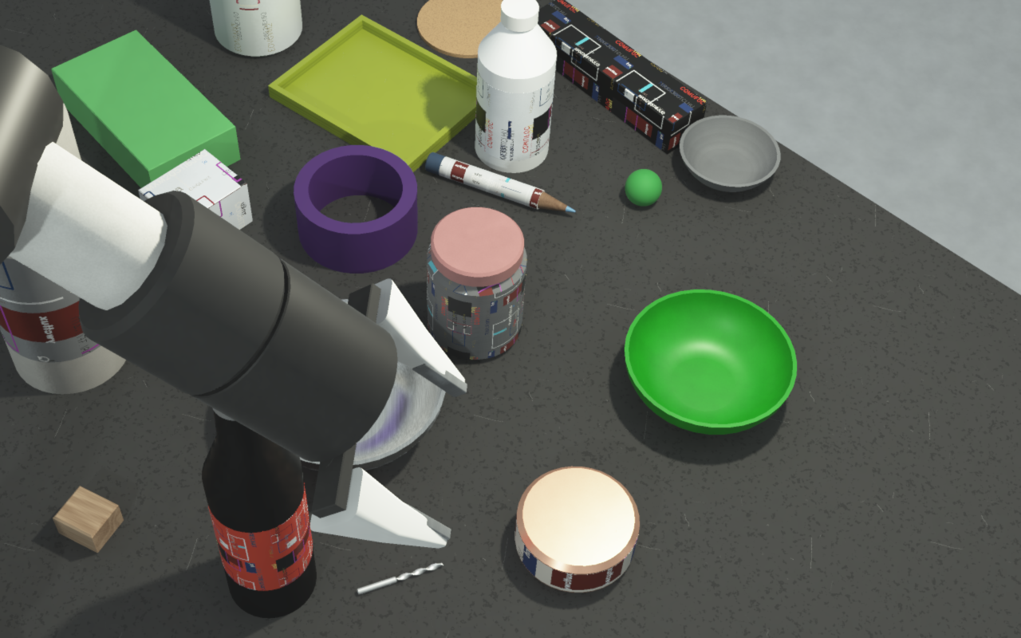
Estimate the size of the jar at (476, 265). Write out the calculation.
Real size ≈ 11.8 cm
Edges: (476, 207), (476, 359)
Size in pixels = 359 − 207 = 152 px
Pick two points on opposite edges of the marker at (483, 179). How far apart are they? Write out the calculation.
Real size ≈ 13.5 cm
Edges: (427, 160), (574, 211)
Size in pixels = √((574 − 427)² + (211 − 160)²) = 156 px
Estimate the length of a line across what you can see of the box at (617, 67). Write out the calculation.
Real size ≈ 5.6 cm
Edges: (594, 98), (632, 48)
Size in pixels = √((632 − 594)² + (98 − 48)²) = 63 px
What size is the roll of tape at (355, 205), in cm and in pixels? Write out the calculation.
Real size ≈ 10.9 cm
Edges: (354, 145), (357, 272)
Size in pixels = √((357 − 354)² + (272 − 145)²) = 127 px
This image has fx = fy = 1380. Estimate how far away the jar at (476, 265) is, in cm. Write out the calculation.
Depth = focal length × real size ÷ size in pixels = 1380 × 11.8 ÷ 152 = 107.1 cm
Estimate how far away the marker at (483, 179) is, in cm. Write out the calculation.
Depth = focal length × real size ÷ size in pixels = 1380 × 13.5 ÷ 156 = 119.4 cm
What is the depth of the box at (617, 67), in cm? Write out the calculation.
Depth = focal length × real size ÷ size in pixels = 1380 × 5.6 ÷ 63 = 122.7 cm
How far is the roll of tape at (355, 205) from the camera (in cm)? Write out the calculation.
Depth = focal length × real size ÷ size in pixels = 1380 × 10.9 ÷ 127 = 118.4 cm
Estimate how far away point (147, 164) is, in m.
1.13
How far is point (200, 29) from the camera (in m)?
1.30
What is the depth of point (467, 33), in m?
1.30
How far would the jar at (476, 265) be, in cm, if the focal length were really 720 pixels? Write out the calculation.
Depth = focal length × real size ÷ size in pixels = 720 × 11.8 ÷ 152 = 55.9 cm
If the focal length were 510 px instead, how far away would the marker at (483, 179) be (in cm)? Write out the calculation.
Depth = focal length × real size ÷ size in pixels = 510 × 13.5 ÷ 156 = 44.1 cm
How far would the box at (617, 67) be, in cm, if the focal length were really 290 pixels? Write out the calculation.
Depth = focal length × real size ÷ size in pixels = 290 × 5.6 ÷ 63 = 25.8 cm
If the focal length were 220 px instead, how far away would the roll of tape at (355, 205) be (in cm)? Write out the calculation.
Depth = focal length × real size ÷ size in pixels = 220 × 10.9 ÷ 127 = 18.9 cm
